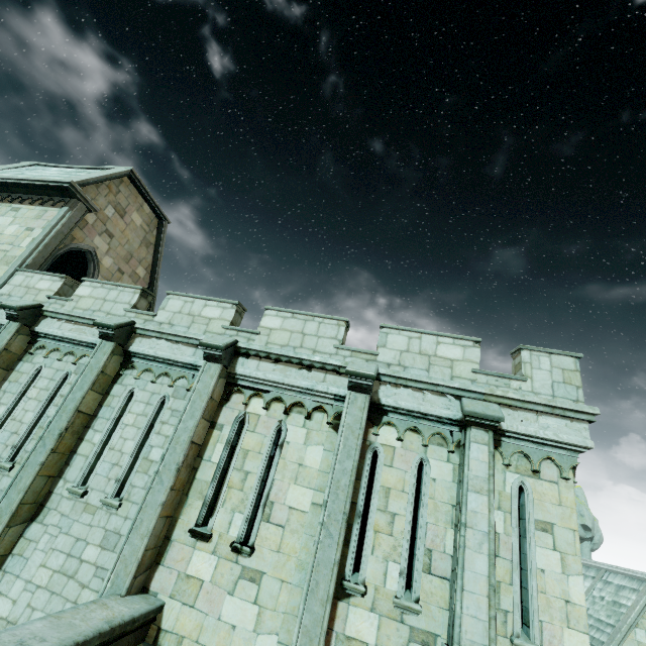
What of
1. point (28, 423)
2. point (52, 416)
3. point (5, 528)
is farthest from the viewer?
point (28, 423)

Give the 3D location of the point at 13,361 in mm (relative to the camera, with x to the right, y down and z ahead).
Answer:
(-9017, 1133, 9414)

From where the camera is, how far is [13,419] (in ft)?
28.0

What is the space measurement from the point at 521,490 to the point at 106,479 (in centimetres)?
903

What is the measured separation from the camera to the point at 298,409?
25.3ft

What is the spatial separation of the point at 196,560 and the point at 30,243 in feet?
40.2

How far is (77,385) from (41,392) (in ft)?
5.46

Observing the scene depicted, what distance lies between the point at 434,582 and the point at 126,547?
229 inches

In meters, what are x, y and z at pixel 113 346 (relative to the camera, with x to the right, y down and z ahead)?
(-5.57, 0.63, 8.59)

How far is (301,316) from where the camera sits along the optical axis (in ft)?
28.6

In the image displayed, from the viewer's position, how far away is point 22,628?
424 centimetres

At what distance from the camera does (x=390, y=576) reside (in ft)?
19.5

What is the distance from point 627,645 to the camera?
17516 mm

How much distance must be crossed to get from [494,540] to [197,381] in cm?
685

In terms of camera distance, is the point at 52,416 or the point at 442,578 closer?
the point at 442,578

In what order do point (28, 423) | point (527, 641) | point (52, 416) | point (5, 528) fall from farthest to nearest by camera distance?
point (28, 423), point (52, 416), point (5, 528), point (527, 641)

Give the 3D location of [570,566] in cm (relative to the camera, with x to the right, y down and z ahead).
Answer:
(437, 430, 570)

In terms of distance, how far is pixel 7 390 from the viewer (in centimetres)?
900

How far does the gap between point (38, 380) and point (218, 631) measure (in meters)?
7.94

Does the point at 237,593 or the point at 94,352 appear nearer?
the point at 237,593

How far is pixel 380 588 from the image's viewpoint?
5883 mm

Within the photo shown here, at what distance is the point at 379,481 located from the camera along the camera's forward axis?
671cm

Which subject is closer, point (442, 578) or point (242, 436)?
point (442, 578)
